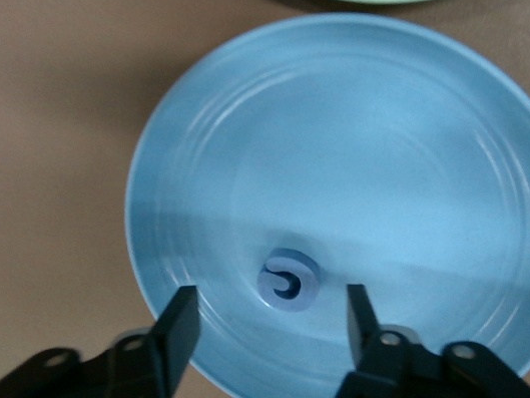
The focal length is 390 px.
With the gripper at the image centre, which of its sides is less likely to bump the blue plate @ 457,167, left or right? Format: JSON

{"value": "left"}

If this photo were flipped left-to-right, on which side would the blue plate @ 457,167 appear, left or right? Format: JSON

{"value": "left"}

